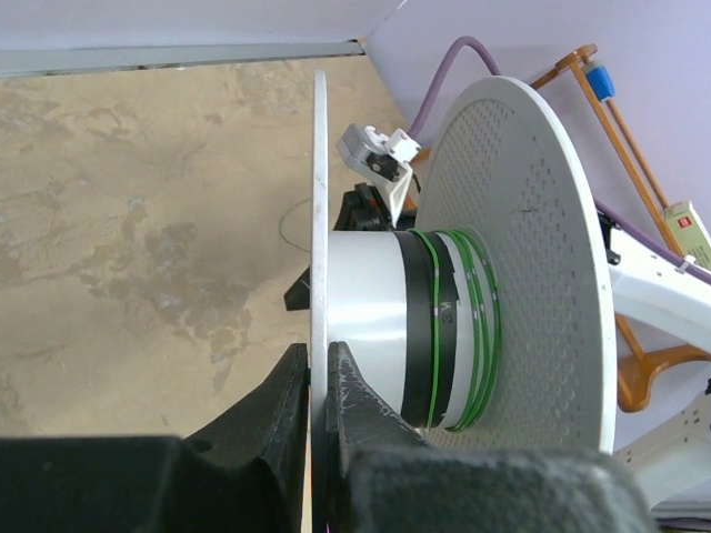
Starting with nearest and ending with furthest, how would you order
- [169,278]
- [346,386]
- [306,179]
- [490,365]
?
[346,386] → [490,365] → [169,278] → [306,179]

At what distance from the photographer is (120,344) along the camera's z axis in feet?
1.31

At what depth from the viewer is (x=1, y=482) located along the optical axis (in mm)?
31

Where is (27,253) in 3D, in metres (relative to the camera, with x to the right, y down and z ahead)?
(-0.265, -0.010, 0.376)

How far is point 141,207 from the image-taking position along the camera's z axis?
0.46 m

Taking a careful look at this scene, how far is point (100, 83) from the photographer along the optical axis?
47.5 centimetres

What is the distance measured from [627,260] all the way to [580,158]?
1.342 feet

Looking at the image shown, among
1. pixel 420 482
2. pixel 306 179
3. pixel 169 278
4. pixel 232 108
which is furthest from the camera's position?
pixel 306 179

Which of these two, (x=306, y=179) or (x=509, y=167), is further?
(x=306, y=179)

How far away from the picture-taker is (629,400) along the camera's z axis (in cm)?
70.8

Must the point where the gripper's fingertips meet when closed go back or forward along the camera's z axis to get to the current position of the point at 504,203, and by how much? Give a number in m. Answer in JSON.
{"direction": "forward", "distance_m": 0.020}

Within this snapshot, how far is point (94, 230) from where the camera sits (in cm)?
42.0

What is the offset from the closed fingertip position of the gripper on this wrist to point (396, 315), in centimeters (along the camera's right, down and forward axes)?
(2.4, -1.0, 0.9)

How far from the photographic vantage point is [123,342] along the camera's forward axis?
1.322 ft

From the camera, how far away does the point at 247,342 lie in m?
0.49

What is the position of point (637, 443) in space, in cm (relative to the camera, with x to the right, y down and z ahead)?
(32.6, 20.5, 55.1)

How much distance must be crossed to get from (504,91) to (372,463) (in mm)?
164

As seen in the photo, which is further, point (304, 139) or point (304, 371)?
point (304, 139)

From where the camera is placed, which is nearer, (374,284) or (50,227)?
(374,284)

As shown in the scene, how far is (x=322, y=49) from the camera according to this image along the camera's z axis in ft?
2.56

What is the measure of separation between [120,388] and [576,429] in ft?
1.23

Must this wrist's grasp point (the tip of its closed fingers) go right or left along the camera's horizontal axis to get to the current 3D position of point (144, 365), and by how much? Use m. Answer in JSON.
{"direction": "left", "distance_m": 0.172}

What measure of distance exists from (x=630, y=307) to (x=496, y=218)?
280 millimetres

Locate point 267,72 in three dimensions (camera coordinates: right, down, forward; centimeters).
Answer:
(-12.2, -26.7, 65.7)

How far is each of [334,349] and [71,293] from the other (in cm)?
34.1

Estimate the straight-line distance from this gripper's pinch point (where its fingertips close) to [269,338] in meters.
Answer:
0.37

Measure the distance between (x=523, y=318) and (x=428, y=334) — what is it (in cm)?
3.0
